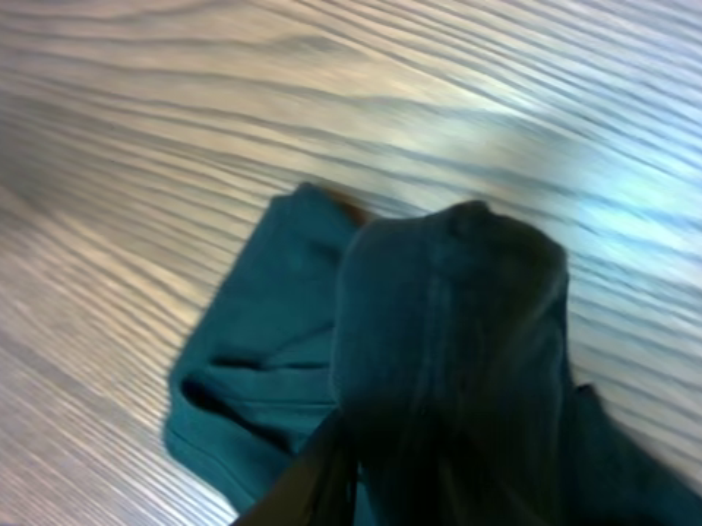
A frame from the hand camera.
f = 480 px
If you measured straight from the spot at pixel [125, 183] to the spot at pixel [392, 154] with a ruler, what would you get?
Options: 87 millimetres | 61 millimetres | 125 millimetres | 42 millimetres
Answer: 125 millimetres
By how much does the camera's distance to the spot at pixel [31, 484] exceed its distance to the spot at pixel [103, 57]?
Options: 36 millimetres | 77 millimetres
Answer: 36 millimetres
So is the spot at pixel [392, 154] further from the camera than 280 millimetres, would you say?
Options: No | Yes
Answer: No
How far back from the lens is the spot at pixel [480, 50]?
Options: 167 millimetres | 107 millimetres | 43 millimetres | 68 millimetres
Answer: 167 millimetres
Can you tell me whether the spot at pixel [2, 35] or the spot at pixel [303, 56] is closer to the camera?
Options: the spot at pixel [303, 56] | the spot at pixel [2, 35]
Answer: the spot at pixel [303, 56]
